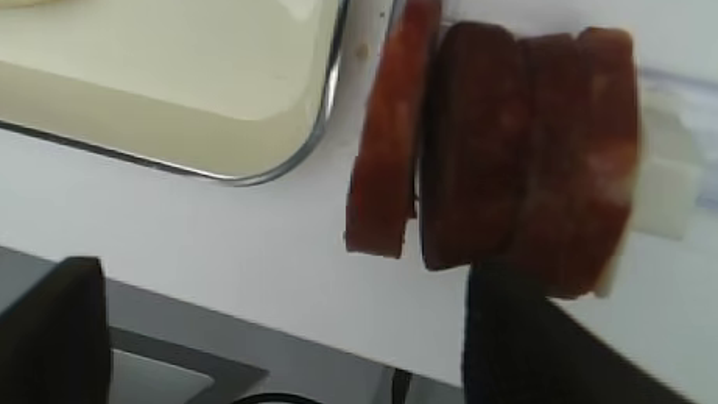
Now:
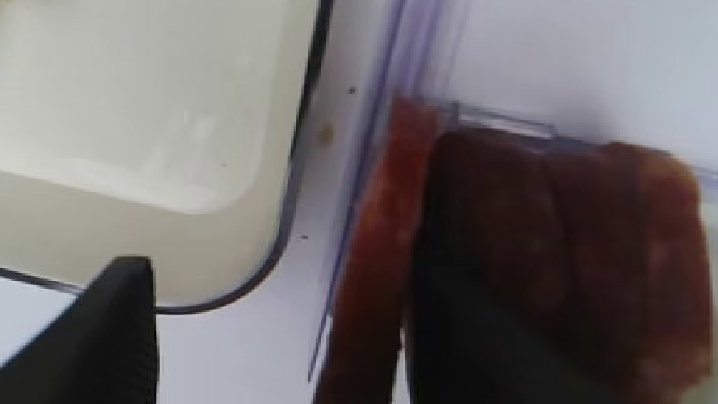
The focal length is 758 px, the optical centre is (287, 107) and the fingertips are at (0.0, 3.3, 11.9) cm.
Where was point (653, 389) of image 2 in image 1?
[592, 177]
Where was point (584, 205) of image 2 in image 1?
[548, 57]
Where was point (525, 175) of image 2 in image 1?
[504, 42]
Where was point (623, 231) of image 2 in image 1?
[575, 70]
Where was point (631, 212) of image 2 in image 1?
[581, 59]
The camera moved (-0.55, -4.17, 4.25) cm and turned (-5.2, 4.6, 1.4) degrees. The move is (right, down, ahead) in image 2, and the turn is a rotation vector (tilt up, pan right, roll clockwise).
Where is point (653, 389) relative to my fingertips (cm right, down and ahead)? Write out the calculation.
Match in image 1: (592, 177)
Lens distortion: small
Without the rotation = (592, 177) rotated by (5.2, -4.6, -1.4) degrees = (523, 100)
Disparity in y = 100 - 389 = -289 px
Pixels from centre = 100 - 107 = -7 px
Depth = (focal length · move down - pixels from centre · move ahead) / disparity = (758 · (-4.17) - (-7) · 4.25) / (-289) = (-3160.86 - (-29.75)) / (-289) = -3131.11 / (-289) = 10.8 cm
Right of the camera = (x - centre x) · depth / focal length = (653 - 287) · 10.8 / 758 = 5.2 cm
Down from the camera = (y - centre y) · depth / focal length = (389 - 107) · 10.8 / 758 = 4.0 cm
From the fingertips = (right, down, depth) - fingertips = (5.2, 4.0, 10.8) - (0.0, 3.3, 11.9) = (5.2, 0.7, -1.1) cm
Between the fingers? no
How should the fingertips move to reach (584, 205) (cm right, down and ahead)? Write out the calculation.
Match in image 1: (548, 57)
Lens distortion: small
Without the rotation = (548, 57) rotated by (5.2, -4.6, -1.4) degrees = (482, -16)
Disparity in y = -16 - 205 = -221 px
Pixels from centre = -16 - 107 = -123 px
Depth = (focal length · move down - pixels from centre · move ahead) / disparity = (758 · (-4.17) - (-123) · 4.25) / (-221) = (-3160.86 - (-522.75)) / (-221) = -2638.11 / (-221) = 11.9 cm
Right of the camera = (x - centre x) · depth / focal length = (584 - 287) · 11.9 / 758 = 4.7 cm
Down from the camera = (y - centre y) · depth / focal length = (205 - 107) · 11.9 / 758 = 1.5 cm
From the fingertips = (right, down, depth) - fingertips = (4.7, 1.5, 11.9) - (0.0, 3.3, 11.9) = (4.7, -1.8, 0.0) cm
Between the fingers? maybe
